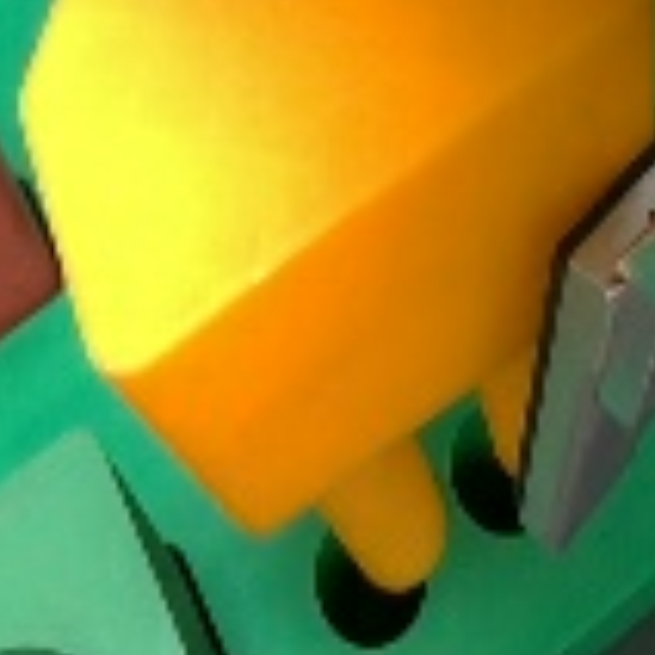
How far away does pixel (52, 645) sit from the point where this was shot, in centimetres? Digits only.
13.6
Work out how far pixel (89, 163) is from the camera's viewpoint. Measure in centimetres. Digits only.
11.3
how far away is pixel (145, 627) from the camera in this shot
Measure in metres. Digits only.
0.136
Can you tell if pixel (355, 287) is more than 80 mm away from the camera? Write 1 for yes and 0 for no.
1
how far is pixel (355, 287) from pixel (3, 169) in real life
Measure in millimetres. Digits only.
106
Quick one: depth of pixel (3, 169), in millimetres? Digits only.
191
